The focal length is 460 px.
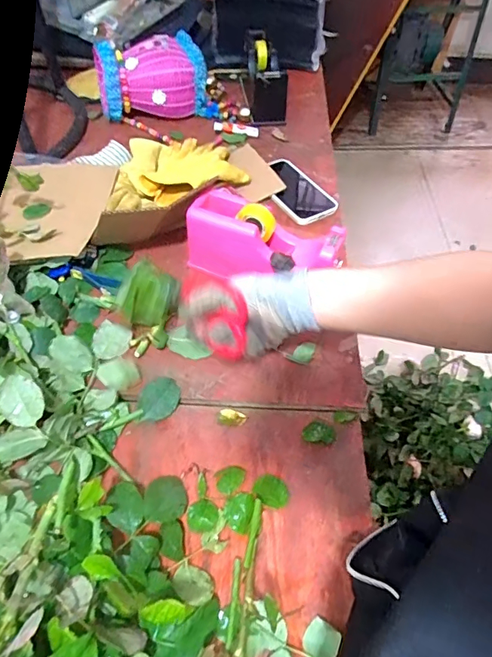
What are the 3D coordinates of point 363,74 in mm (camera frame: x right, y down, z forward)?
(637, -1379, 2502)

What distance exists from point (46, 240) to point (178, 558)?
1.420 ft

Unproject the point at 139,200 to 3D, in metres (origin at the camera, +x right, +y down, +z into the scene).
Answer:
(-0.161, -0.194, 0.699)

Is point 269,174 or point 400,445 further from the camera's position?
point 400,445

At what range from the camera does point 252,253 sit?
1.892 ft

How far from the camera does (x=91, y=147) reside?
84.4 centimetres

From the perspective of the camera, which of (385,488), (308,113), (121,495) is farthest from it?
(385,488)

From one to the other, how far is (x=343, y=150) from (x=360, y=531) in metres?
2.486

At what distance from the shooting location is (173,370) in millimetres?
542

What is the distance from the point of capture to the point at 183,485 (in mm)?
463

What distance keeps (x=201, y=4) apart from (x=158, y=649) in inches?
48.82

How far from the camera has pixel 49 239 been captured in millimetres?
617

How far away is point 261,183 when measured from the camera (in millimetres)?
766

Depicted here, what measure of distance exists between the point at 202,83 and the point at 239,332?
0.605 m

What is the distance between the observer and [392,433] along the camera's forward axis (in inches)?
53.18

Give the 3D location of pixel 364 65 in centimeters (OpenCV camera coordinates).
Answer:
(62.1, -138.4, 242.3)

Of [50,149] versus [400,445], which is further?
[400,445]

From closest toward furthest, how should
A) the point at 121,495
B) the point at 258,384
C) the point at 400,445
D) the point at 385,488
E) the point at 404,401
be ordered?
the point at 121,495, the point at 258,384, the point at 385,488, the point at 400,445, the point at 404,401

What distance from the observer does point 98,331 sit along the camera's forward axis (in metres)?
0.558

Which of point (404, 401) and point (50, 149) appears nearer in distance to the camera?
point (50, 149)

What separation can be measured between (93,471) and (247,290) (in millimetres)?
240

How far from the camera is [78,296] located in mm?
588

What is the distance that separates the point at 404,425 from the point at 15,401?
1.198m
